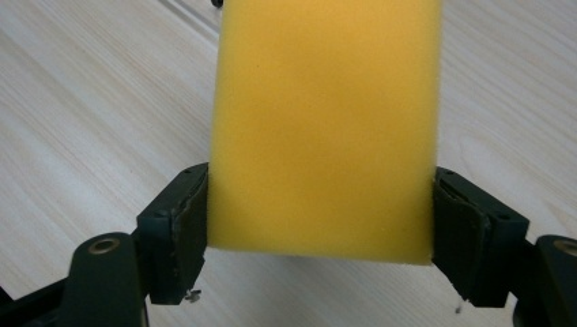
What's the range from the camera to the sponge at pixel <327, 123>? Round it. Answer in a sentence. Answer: From the lens, the sponge at pixel <327, 123> is about 9 cm away.
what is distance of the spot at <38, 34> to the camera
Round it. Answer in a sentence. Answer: The range from the camera to the spot at <38, 34> is 21 cm.
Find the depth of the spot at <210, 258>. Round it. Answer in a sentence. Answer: The camera sees the spot at <210, 258> at a depth of 18 cm.
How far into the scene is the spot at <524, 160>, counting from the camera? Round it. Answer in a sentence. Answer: Looking through the camera, the spot at <524, 160> is about 20 cm away.
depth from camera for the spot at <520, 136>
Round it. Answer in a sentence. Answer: The spot at <520, 136> lies at roughly 20 cm from the camera.
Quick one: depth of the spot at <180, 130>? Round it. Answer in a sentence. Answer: The distance from the camera to the spot at <180, 130> is 20 cm.
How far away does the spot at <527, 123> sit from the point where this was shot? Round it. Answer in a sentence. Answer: Judging by eye, the spot at <527, 123> is 20 cm from the camera.
